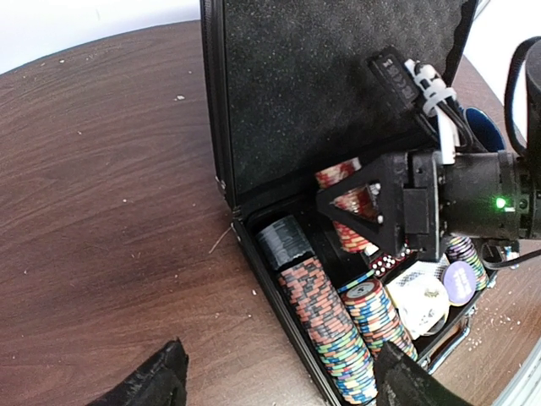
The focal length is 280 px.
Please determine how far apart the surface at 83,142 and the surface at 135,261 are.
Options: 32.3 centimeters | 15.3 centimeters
15.3 centimeters
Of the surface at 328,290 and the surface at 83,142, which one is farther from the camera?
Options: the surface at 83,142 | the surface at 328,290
the surface at 83,142
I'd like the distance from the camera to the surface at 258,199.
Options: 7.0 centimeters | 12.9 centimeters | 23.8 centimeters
23.8 centimeters
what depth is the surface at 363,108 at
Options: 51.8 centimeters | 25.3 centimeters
25.3 centimeters
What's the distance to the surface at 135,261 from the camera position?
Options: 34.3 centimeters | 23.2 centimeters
23.2 centimeters
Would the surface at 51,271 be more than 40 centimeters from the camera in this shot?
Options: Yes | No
No
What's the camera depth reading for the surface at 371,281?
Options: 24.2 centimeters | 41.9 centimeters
24.2 centimeters
